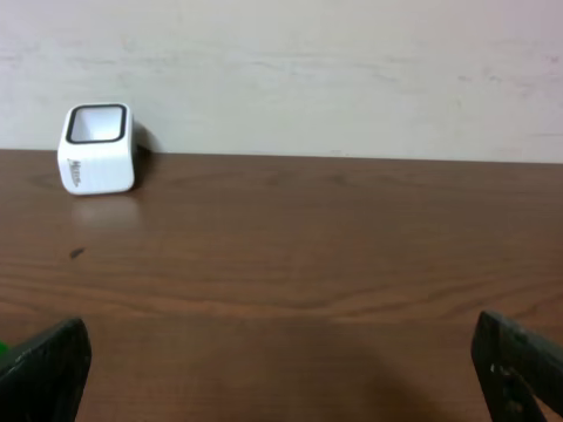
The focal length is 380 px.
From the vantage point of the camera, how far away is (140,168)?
0.56m

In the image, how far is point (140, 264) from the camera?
1.227ft

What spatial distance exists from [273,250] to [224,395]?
0.17m

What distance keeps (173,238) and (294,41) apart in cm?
32.2

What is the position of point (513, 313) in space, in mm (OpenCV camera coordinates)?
(201, 89, 332)

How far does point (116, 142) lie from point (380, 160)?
393mm

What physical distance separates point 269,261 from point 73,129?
0.32m

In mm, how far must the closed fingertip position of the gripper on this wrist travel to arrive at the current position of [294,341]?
216

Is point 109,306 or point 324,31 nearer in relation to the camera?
point 109,306

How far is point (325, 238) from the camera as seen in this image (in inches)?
16.56

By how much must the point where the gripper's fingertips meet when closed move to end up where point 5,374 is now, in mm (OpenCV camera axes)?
(-49, -4, -27)

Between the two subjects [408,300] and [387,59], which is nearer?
[408,300]

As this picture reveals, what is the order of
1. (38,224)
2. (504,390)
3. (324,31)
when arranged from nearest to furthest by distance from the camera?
1. (504,390)
2. (38,224)
3. (324,31)

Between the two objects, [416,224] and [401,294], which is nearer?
[401,294]

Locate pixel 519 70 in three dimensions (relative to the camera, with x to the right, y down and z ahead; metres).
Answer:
(0.343, -0.203, 0.551)

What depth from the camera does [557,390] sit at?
0.221 ft

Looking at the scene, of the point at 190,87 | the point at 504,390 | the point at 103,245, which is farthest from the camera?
the point at 190,87

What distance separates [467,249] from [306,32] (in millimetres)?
351

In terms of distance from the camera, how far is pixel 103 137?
49.5 centimetres

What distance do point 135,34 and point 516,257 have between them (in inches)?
21.78

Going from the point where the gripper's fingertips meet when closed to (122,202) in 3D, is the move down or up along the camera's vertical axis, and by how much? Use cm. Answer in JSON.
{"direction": "up", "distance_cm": 4.6}

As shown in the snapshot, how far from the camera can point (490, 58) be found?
541mm

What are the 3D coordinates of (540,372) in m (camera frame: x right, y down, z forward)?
(0.048, 0.030, 0.071)

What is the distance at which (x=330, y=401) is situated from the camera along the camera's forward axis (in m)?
0.26

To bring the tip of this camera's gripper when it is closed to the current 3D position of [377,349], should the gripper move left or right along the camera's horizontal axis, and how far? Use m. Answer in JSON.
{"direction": "right", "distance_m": 0.076}

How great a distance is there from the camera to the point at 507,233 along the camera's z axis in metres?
0.44

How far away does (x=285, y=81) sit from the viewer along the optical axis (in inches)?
22.01
